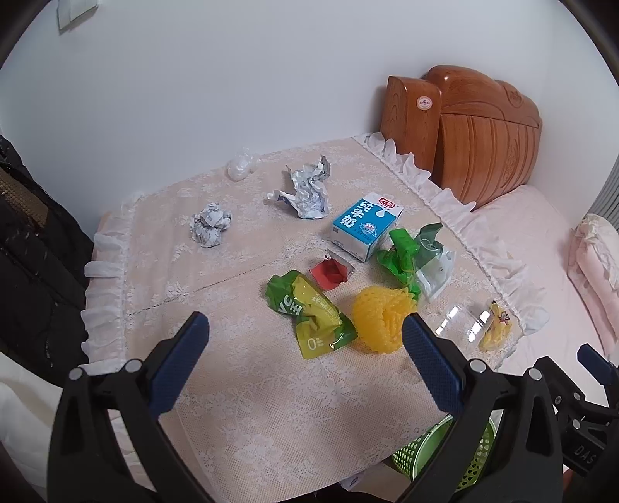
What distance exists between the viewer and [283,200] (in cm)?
42.1

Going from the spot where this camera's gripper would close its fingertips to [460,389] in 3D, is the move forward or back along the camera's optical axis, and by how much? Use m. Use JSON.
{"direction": "back", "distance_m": 0.073}

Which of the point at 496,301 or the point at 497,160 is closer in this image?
the point at 496,301

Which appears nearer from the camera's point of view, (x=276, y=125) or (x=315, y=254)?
(x=315, y=254)

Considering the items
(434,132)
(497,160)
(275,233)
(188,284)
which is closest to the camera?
(188,284)

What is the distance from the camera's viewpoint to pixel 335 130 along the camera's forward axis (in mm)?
545

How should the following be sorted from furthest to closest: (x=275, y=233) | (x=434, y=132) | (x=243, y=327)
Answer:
1. (x=434, y=132)
2. (x=275, y=233)
3. (x=243, y=327)

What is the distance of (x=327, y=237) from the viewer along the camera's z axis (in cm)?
36.8

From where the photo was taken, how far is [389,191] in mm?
441

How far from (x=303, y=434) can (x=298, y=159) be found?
0.51 meters

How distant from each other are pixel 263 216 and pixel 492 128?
2.873 feet

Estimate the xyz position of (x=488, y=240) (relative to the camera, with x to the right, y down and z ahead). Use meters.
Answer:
(0.336, -0.021, 0.340)

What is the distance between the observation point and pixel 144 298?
29.7 centimetres

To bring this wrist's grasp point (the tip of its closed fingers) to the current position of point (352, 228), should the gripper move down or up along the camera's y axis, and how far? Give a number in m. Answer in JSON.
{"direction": "up", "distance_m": 0.068}

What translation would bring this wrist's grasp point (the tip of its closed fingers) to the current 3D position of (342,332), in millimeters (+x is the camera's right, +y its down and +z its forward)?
(43, 57, 130)

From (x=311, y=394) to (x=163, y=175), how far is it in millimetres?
507

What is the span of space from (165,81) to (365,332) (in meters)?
0.53

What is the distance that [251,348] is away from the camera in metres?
0.26

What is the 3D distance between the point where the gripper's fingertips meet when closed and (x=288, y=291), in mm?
149

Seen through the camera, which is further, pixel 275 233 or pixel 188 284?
pixel 275 233

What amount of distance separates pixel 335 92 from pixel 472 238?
434 mm

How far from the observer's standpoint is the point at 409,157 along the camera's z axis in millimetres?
488

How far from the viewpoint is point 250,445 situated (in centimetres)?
18.8

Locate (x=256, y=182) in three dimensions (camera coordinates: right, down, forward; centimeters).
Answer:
(-9.6, -13.8, 45.5)

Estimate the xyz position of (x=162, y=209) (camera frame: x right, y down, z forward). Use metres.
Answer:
(-0.287, -0.085, 0.413)

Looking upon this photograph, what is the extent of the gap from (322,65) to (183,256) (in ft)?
1.57

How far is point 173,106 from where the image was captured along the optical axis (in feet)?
1.15
